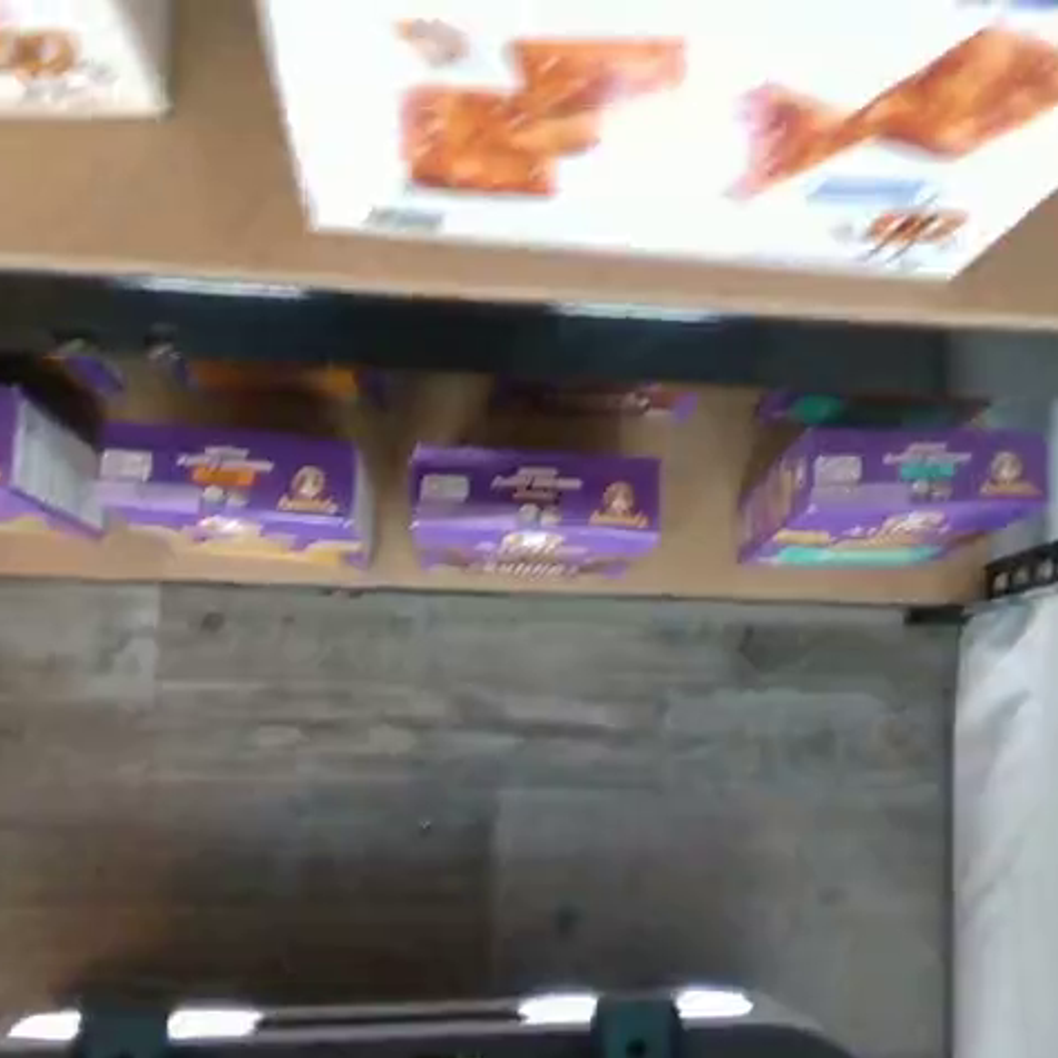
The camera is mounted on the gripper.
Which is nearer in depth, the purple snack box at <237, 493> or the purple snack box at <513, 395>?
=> It's the purple snack box at <237, 493>.
